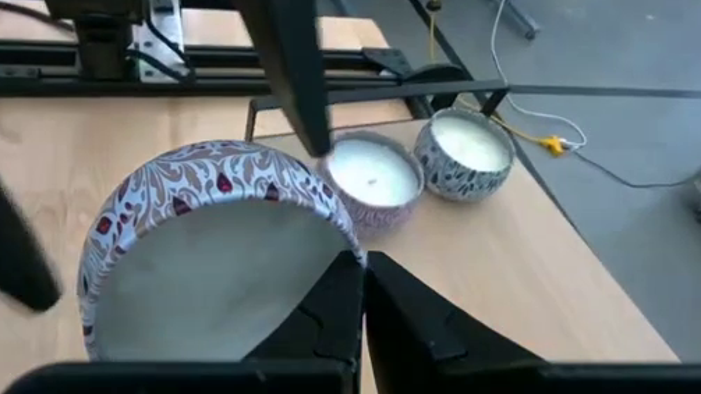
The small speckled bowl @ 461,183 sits 27.4 cm from the camera.
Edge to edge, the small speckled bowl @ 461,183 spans 5.7 cm.
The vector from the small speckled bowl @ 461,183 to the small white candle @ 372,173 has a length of 6.1 cm.
